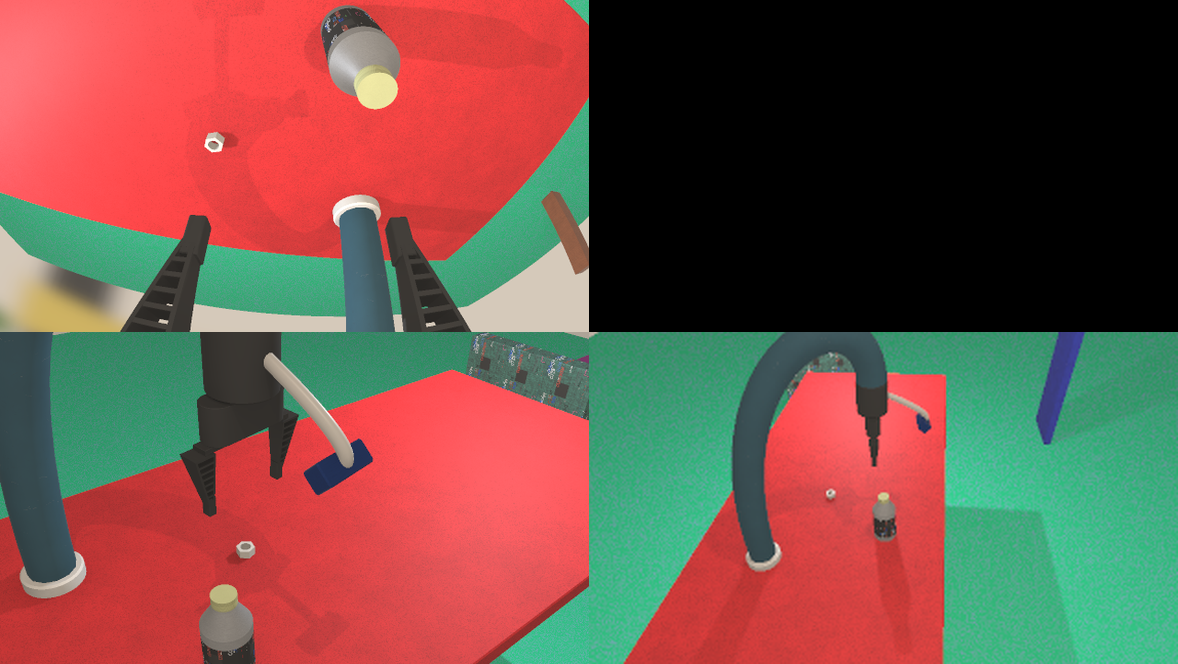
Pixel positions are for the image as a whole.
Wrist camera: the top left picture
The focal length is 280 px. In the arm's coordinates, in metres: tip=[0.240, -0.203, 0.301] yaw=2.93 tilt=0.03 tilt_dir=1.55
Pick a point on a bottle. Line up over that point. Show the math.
Bottle: pixel (360, 56)
Spot straight below the gripper: (298, 44)
Offset right in the image: about 0.046 m
Offset up in the image: about 0.034 m, ignoring height (the point only appears below the landing spot because of the viewpoint)
Image right, in the arm's axes = (cos(yaw), sin(yaw)) = (cos(2.93), sin(2.93)) = (-0.978, 0.210)
Image up, in the arm's axes = (-sin(yaw), cos(yaw)) = (-0.210, -0.978)
Move = offset right * image right + offset up * image up = 0.046 * (-0.978, 0.210) + 0.034 * (-0.210, -0.978) = (-0.052, -0.024) m
Target = tip + move = (0.240, -0.203) + (-0.052, -0.024) = (0.188, -0.227) m
Length of the move = sqrt((-0.052)^2 + (-0.024)^2) = 0.057 m
Lined up before the move (within 0.02 m)? 0.057 >= 0.02, so no
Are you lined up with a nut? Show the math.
Nut: pixel (213, 144)
Spot straight below the gripper: (298, 44)
Offset right in the image: about -0.126 m
Offset up in the image: about -0.148 m
Image right, in the arm's axes = (cos(yaw), sin(yaw)) = (cos(2.93), sin(2.93)) = (-0.978, 0.210)
Image up, in the arm's axes = (-sin(yaw), cos(yaw)) = (-0.210, -0.978)
Move = offset right * image right + offset up * image up = -0.126 * (-0.978, 0.210) + (-0.148) * (-0.210, -0.978) = (0.154, 0.118) m
Target = tip + move = (0.240, -0.203) + (0.154, 0.118) = (0.394, -0.085) m
Length of the move = sqrt(0.154^2 + 0.118^2) = 0.194 m
Lined up (within 0.02 m)? 0.194 >= 0.02, so no
